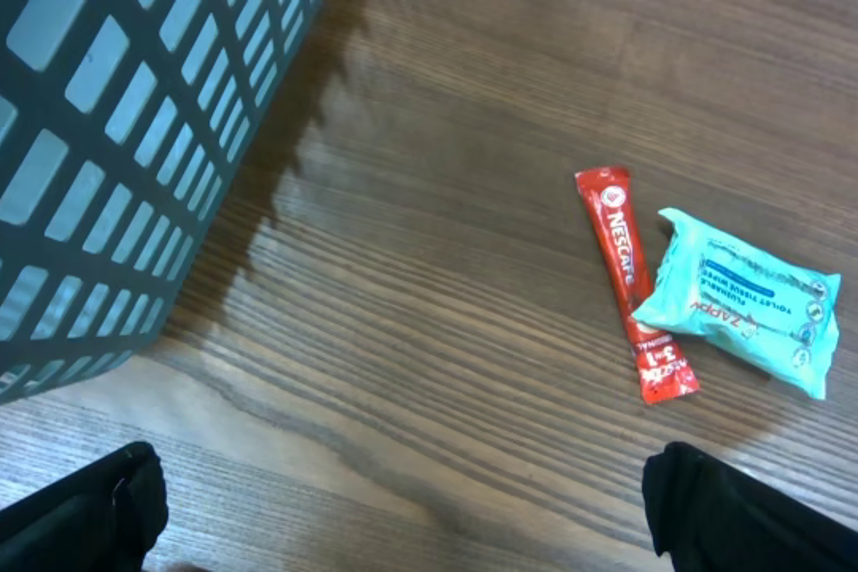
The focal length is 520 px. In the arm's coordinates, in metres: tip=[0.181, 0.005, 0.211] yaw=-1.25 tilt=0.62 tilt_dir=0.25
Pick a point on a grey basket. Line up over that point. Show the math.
Grey basket: at (85, 102)
Going straight down, the gripper lands at: (392, 399)
Error right in the picture ≈ -0.093 m
Error up in the picture ≈ 0.094 m
Picture right, in the arm's axes = (cos(yaw), sin(yaw)) = (cos(-1.25), sin(-1.25)) = (0.315, -0.949)
Picture up, in the arm's axes = (-sin(yaw), cos(yaw)) = (0.949, 0.315)
Move = error right * picture right + error up * picture up = -0.093 * (0.315, -0.949) + 0.094 * (0.949, 0.315) = (0.060, 0.118) m
New position = tip + move = (0.181, 0.005) + (0.060, 0.118) = (0.241, 0.123) m
Distance to move = sqrt(0.060^2 + 0.118^2) = 0.132 m
Already lined up (within 0.02 m)? 0.132 >= 0.02, so no
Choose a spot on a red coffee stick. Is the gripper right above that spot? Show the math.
Red coffee stick: at (604, 183)
Going straight down, the gripper lands at: (392, 399)
Error right in the picture ≈ 0.136 m
Error up in the picture ≈ 0.139 m
Picture right, in the arm's axes = (cos(yaw), sin(yaw)) = (cos(-1.25), sin(-1.25)) = (0.315, -0.949)
Picture up, in the arm's axes = (-sin(yaw), cos(yaw)) = (0.949, 0.315)
Move = error right * picture right + error up * picture up = 0.136 * (0.315, -0.949) + 0.139 * (0.949, 0.315) = (0.175, -0.085) m
New position = tip + move = (0.181, 0.005) + (0.175, -0.085) = (0.356, -0.080) m
Distance to move = sqrt(0.175^2 + (-0.085)^2) = 0.195 m
Lined up (within 0.02 m)? 0.195 >= 0.02, so no
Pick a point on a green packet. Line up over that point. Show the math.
Green packet: at (734, 296)
Going straight down, the gripper lands at: (392, 399)
Error right in the picture ≈ 0.203 m
Error up in the picture ≈ 0.063 m
Picture right, in the arm's axes = (cos(yaw), sin(yaw)) = (cos(-1.25), sin(-1.25)) = (0.315, -0.949)
Picture up, in the arm's axes = (-sin(yaw), cos(yaw)) = (0.949, 0.315)
Move = error right * picture right + error up * picture up = 0.203 * (0.315, -0.949) + 0.063 * (0.949, 0.315) = (0.124, -0.173) m
New position = tip + move = (0.181, 0.005) + (0.124, -0.173) = (0.305, -0.168) m
Distance to move = sqrt(0.124^2 + (-0.173)^2) = 0.213 m
Already lined up (within 0.02 m)? 0.213 >= 0.02, so no
